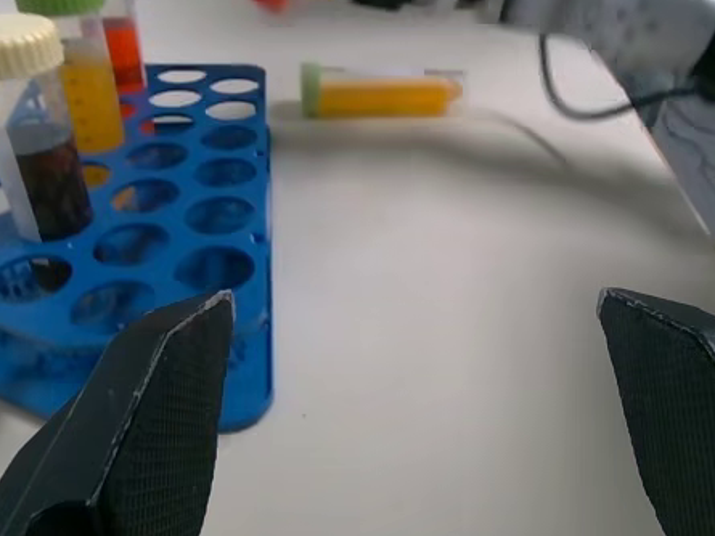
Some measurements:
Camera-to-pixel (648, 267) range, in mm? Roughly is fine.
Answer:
316 mm
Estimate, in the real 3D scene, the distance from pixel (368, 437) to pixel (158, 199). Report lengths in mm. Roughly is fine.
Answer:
137 mm
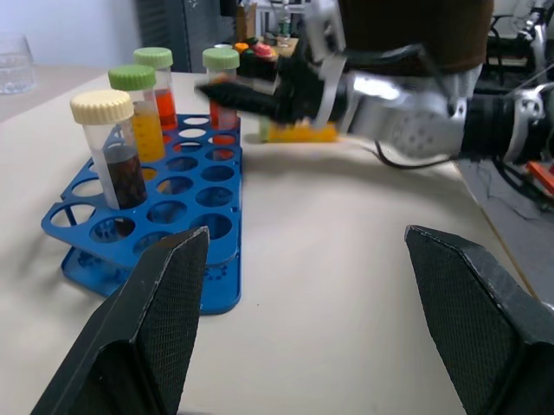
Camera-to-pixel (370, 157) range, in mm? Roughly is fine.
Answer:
417 mm
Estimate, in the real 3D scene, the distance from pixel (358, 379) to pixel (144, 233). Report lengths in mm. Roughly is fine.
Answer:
155 mm
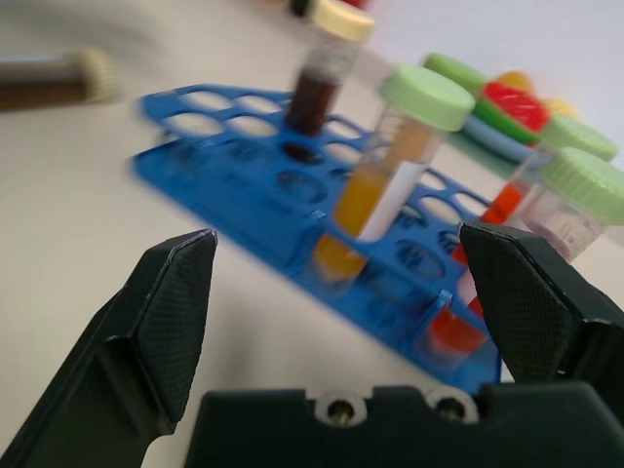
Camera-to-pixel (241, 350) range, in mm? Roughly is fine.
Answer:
167 mm
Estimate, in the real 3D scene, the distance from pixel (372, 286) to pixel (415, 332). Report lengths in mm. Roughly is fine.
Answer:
35 mm
